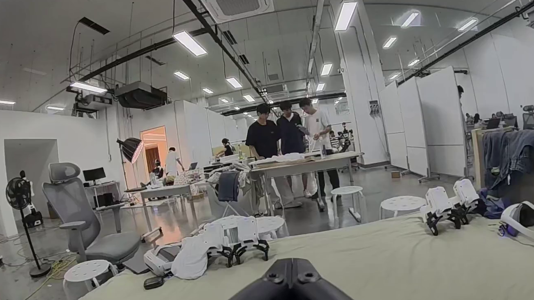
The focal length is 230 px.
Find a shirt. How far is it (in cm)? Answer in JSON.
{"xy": [261, 136], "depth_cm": 367.8}
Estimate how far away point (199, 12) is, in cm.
363.8
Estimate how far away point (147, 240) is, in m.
2.650
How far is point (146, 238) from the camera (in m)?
2.629
